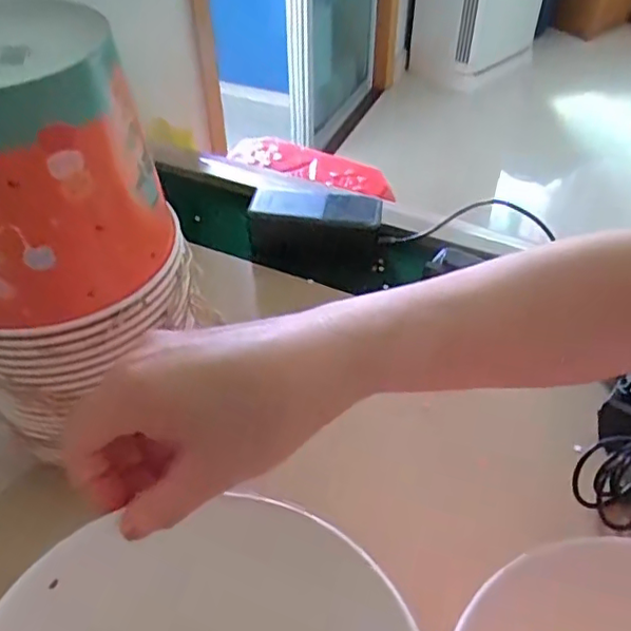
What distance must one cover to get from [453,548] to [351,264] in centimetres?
28.7

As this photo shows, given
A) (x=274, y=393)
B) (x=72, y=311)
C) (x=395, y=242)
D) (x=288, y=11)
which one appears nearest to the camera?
(x=274, y=393)

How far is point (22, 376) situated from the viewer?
377 mm

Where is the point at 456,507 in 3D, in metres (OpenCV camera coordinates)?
(0.103, 0.140, 0.454)

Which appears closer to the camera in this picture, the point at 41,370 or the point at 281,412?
the point at 281,412

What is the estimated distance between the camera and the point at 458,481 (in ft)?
1.51

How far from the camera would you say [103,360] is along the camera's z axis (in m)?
0.38

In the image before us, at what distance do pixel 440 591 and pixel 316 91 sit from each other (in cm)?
218.2

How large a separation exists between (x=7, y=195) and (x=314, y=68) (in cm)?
220.0

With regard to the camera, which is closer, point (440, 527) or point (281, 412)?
point (281, 412)

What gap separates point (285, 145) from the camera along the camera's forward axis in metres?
1.08

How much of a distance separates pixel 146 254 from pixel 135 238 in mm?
15

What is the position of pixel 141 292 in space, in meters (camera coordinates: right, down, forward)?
(-0.106, -0.014, 0.381)

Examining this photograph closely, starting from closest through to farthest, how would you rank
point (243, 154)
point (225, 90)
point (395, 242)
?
point (395, 242)
point (243, 154)
point (225, 90)

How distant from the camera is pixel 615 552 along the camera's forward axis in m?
0.28

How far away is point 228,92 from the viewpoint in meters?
2.50

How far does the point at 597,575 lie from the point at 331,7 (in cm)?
227.0

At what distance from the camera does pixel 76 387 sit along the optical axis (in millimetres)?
390

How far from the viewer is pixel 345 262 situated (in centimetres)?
62.1

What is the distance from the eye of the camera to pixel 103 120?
327 mm

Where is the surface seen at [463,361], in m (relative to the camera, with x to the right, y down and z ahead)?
(0.066, 0.021, 0.279)

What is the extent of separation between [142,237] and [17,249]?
72mm

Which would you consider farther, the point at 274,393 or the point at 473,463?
the point at 473,463
